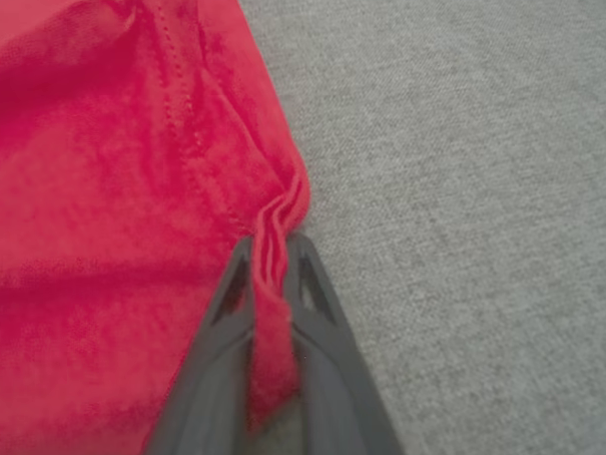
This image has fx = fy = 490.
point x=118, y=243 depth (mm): 103
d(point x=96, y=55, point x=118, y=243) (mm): 60
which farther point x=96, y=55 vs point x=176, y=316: point x=96, y=55
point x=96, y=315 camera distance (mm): 97
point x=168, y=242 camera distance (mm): 103
